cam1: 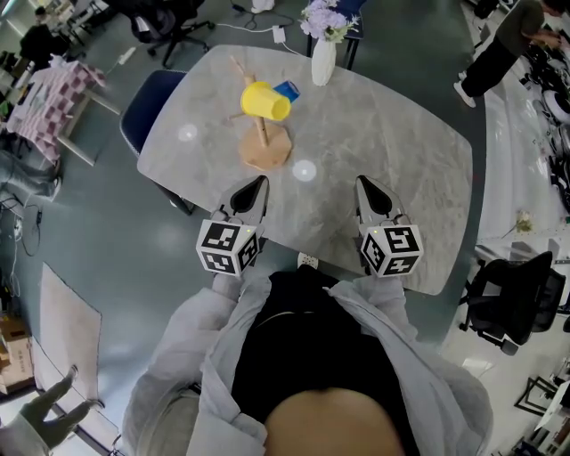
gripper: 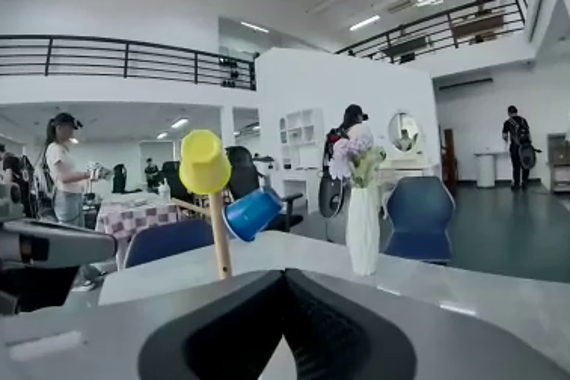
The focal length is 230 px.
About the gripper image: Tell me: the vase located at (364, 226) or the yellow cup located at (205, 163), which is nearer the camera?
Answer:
The yellow cup, I think.
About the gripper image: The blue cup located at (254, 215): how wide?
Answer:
It measures about 3.5 inches.
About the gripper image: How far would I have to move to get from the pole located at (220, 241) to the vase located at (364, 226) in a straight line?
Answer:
Around 12.4 inches.
